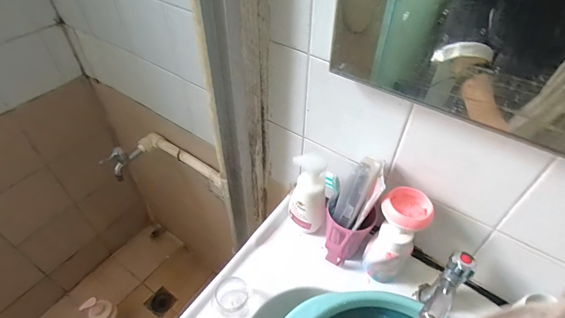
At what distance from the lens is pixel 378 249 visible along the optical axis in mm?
503

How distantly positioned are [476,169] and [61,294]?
1455 millimetres

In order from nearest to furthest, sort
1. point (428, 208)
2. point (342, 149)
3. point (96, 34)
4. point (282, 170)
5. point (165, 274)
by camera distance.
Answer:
point (428, 208) < point (342, 149) < point (282, 170) < point (96, 34) < point (165, 274)

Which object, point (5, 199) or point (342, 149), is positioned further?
point (5, 199)

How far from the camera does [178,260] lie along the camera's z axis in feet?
4.81

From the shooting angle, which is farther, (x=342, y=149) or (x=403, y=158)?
(x=342, y=149)

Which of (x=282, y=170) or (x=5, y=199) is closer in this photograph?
(x=282, y=170)

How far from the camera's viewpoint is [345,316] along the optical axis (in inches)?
20.17

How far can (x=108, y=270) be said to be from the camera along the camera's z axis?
1.39 meters

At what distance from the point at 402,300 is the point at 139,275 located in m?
1.25

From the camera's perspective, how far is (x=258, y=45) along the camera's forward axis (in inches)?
20.02

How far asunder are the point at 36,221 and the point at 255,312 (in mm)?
926

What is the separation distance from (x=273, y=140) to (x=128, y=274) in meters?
1.11

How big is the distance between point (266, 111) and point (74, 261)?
3.647 feet

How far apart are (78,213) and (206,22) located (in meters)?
1.06

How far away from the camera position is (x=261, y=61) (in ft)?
1.75

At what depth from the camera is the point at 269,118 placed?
60.6 centimetres

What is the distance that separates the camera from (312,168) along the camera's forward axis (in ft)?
1.67

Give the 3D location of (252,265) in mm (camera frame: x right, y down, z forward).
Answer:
(-52, 182, 573)

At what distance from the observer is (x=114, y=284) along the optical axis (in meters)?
1.36

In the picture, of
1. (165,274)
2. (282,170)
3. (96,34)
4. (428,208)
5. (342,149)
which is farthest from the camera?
(165,274)

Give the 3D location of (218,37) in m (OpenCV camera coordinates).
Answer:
(-0.095, -0.182, 0.500)

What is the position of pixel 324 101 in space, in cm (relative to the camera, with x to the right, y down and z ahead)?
(6.3, -8.7, 50.6)
